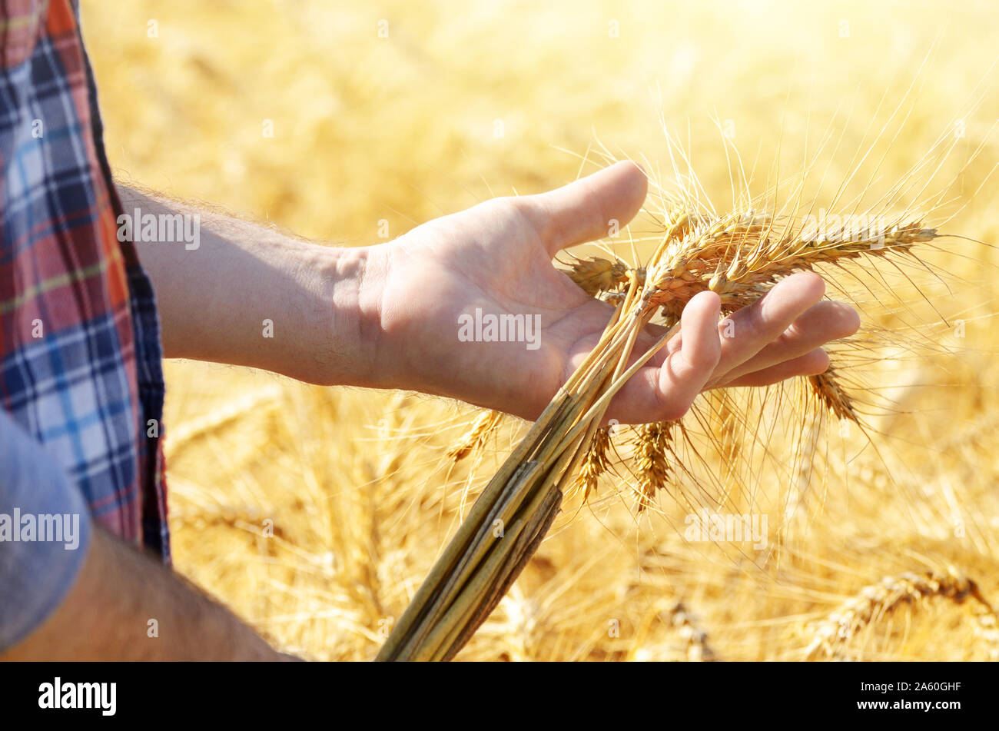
A grasp on the bundle of wheat located at column 595, row 383 requires a jaw opening of about 0.086 m.
The distance between the lens and the bundle of wheat located at column 595, row 383 is 0.521 m.
